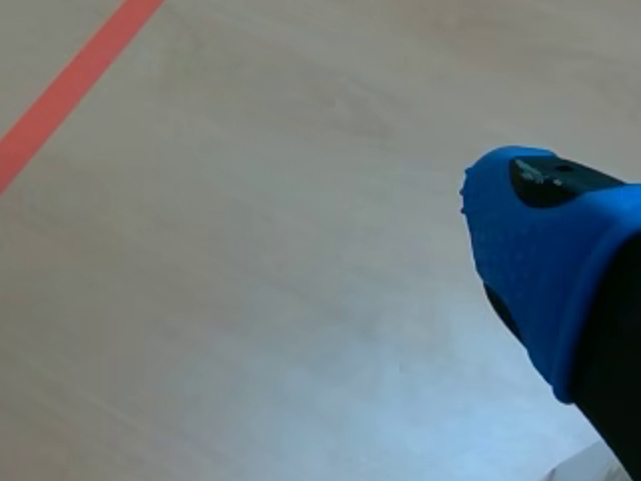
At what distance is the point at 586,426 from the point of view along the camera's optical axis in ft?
1.183

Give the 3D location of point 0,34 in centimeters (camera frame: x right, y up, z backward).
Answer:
(-18.0, 11.6, -41.5)

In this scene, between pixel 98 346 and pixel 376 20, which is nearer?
pixel 98 346

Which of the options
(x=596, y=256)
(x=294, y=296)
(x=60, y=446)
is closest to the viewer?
(x=596, y=256)

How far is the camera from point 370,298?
0.373 meters

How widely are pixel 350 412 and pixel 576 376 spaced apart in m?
0.244

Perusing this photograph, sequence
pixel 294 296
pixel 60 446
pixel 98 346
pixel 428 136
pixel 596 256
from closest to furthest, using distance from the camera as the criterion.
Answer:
1. pixel 596 256
2. pixel 60 446
3. pixel 98 346
4. pixel 294 296
5. pixel 428 136

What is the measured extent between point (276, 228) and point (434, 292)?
80mm

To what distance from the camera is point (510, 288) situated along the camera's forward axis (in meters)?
0.112

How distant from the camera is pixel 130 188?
37.9 cm

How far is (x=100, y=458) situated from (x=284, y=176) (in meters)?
0.163

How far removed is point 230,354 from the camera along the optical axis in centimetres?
34.5

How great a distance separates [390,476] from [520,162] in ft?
0.809

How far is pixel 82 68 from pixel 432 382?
9.56 inches

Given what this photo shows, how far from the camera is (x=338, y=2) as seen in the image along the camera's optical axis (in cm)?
47.7

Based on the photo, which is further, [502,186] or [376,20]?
[376,20]

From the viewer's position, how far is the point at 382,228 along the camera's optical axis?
0.394 metres

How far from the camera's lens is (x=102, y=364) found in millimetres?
331

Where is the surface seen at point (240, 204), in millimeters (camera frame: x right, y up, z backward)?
(-40, 18, -386)

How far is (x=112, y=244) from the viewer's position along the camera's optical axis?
0.361m

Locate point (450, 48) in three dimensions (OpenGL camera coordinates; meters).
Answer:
(0.077, 0.115, -0.471)

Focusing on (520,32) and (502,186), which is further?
(520,32)

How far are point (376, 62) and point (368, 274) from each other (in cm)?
14.1
